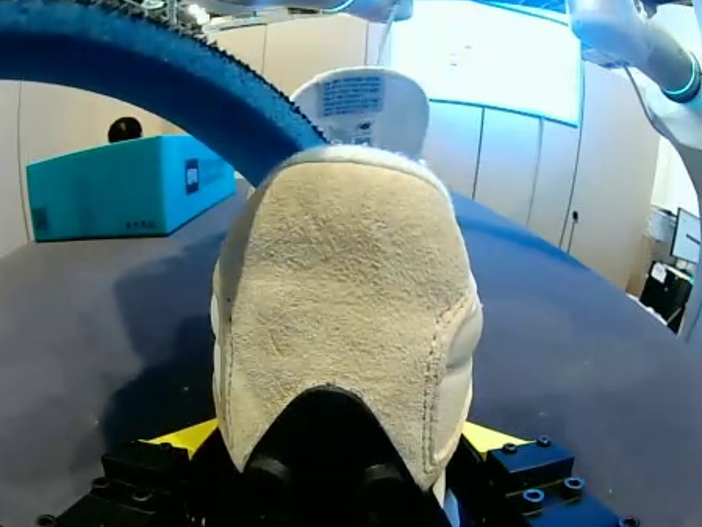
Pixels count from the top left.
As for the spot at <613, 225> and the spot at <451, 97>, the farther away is the spot at <613, 225>.
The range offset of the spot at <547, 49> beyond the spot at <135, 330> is 1.01m.
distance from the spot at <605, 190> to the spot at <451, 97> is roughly 1.45m
